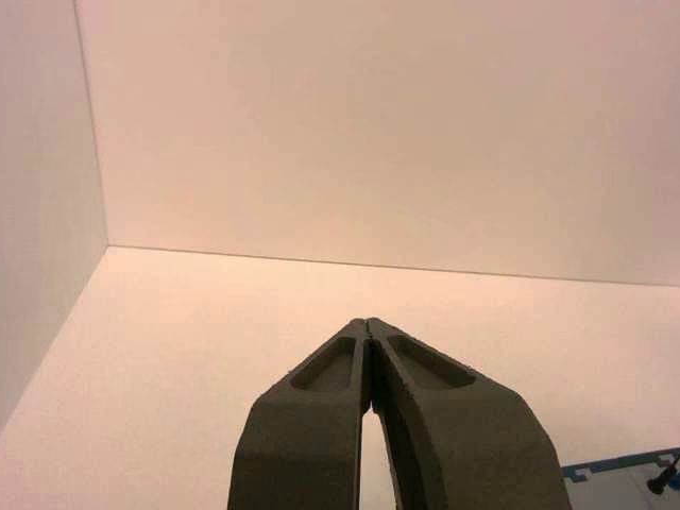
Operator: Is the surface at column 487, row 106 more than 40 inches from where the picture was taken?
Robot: Nope
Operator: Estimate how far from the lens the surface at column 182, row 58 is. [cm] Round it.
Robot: Its depth is about 56 centimeters.
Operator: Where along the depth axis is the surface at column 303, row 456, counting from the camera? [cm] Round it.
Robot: The depth is 7 centimeters.
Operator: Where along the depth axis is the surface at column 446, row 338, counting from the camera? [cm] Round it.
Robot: Roughly 66 centimeters from the viewpoint.
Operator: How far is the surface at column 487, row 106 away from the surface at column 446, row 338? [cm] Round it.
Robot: Close to 33 centimeters.
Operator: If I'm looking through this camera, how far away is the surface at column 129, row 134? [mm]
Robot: I'd estimate 613 millimeters.
